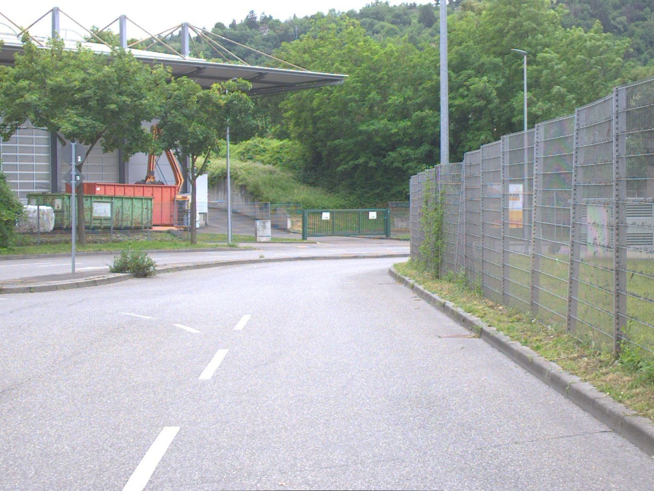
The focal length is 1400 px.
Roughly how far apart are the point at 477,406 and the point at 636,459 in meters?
2.52

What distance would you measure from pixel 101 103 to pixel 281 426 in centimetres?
5119

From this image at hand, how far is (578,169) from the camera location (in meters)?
15.7

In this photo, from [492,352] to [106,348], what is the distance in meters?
4.39

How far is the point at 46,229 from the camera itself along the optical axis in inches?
2569

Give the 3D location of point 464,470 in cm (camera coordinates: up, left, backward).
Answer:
(-136, -83, -853)

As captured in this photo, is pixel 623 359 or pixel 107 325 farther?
pixel 107 325

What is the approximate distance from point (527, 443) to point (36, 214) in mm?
48436

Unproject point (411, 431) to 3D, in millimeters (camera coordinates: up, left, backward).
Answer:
(-1325, -610, -10093)

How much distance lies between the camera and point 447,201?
3112cm

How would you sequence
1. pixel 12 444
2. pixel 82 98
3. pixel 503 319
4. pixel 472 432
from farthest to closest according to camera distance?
pixel 82 98, pixel 503 319, pixel 472 432, pixel 12 444

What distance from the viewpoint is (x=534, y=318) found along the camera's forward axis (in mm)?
18034

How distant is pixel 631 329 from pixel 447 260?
18232mm

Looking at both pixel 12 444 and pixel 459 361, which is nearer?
pixel 12 444

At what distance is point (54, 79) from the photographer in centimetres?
6032

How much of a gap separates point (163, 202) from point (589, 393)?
2443 inches

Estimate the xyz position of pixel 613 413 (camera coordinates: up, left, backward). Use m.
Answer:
(-1.24, -2.13, -10.42)

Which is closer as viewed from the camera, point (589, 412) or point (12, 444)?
point (12, 444)

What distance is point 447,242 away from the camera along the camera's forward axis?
1206 inches

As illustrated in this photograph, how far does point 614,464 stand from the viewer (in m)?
8.74

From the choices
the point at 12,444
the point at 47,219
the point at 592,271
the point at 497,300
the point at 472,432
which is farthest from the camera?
the point at 47,219

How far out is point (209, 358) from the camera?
48.8 feet

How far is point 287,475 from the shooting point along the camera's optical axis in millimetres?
8244
